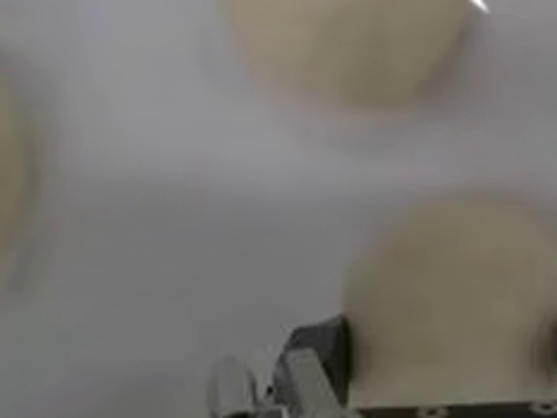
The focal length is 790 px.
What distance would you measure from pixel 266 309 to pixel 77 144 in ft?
0.257

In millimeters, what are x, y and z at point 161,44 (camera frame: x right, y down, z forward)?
(-36, -53, 261)

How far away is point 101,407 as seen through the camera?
0.257m

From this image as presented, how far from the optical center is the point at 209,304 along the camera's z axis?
261mm

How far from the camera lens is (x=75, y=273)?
0.258 metres

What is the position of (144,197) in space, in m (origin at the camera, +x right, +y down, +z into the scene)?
(-0.041, -0.004, 0.260)

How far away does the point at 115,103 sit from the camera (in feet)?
0.852

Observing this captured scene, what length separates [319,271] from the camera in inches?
10.41

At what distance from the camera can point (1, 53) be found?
0.255 meters

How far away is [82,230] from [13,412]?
5.6 cm

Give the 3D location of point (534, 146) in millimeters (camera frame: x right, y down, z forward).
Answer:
(91, -22, 268)

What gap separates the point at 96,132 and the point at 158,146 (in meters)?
0.019

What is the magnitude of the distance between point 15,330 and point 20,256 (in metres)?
0.022

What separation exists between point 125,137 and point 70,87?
22 mm

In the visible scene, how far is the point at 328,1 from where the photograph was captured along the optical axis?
0.258 m

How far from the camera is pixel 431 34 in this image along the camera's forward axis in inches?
10.22

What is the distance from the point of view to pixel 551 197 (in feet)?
0.880

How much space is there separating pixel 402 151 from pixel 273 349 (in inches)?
3.07
